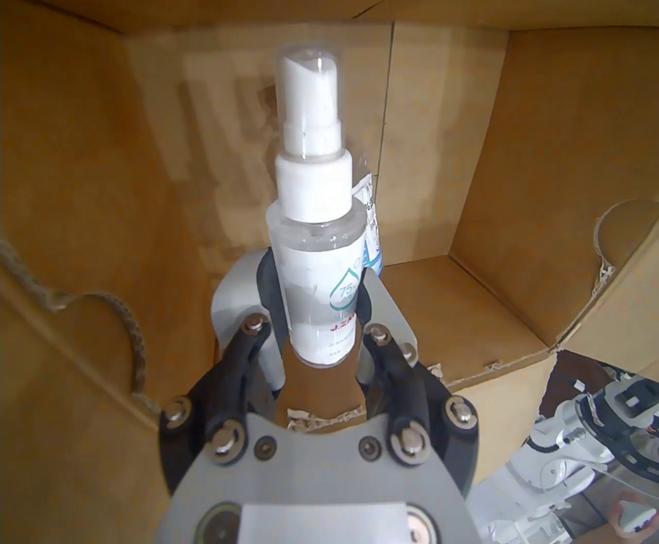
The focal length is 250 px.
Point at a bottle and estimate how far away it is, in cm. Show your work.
Location: (316, 223)
Endpoints: (266, 215), (354, 198)
Apparent size = √((354 − 266)² + (215 − 198)²) = 90 px
Real size ≈ 3.7 cm
Depth = focal length × real size ÷ apparent size = 250 × 3.7 ÷ 90 = 10.3 cm
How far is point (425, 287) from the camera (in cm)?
27.2
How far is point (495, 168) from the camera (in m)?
0.231
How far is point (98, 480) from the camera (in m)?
0.077
